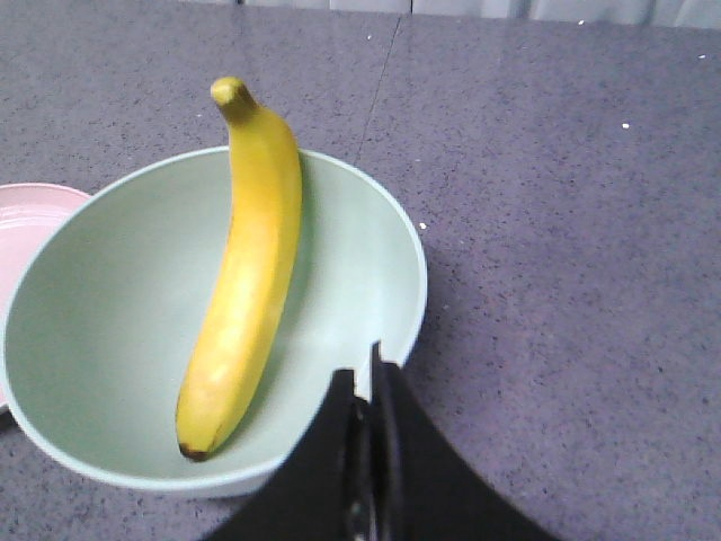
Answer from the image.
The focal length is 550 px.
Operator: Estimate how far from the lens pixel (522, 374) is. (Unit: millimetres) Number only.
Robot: 332
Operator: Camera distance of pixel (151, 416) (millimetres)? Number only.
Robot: 296
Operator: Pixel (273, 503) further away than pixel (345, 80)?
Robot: Nope
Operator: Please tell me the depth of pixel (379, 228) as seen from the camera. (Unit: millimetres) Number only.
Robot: 307
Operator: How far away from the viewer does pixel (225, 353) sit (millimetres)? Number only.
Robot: 290
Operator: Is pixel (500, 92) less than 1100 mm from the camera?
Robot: Yep
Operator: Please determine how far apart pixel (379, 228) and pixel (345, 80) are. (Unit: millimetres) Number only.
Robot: 273
